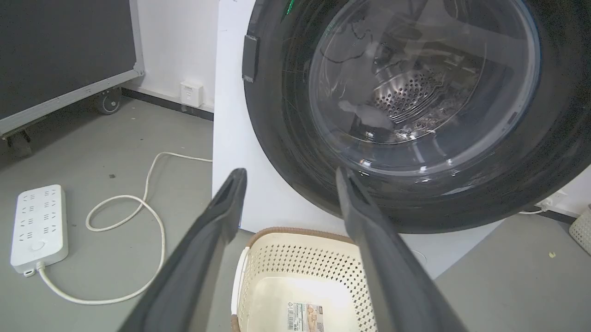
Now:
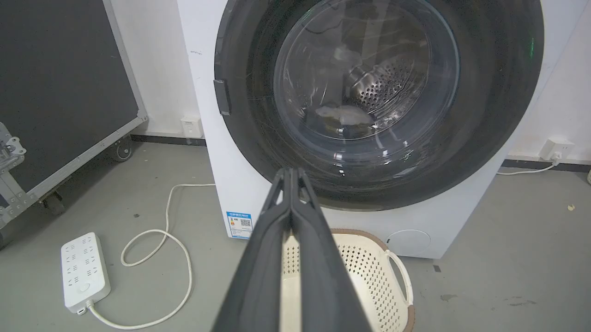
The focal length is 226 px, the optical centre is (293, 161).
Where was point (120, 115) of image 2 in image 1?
[115, 62]
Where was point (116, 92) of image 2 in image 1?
[115, 36]
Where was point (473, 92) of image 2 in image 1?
[531, 119]
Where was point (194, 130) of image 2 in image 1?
[192, 97]
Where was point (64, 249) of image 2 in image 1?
[22, 198]
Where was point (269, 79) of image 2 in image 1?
[308, 51]
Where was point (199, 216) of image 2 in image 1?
[182, 191]
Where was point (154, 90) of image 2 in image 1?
[158, 44]
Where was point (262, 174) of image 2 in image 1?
[270, 159]
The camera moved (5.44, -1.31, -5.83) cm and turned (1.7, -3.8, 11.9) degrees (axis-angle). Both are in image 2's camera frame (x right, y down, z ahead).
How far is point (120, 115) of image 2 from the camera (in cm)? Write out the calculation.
In image 1: (115, 62)
Lens distortion: too large to triangulate
Depth ~ 97.6 cm
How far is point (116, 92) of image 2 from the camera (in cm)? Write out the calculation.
In image 1: (115, 36)
Lens distortion: too large to triangulate
Depth ~ 94.0 cm
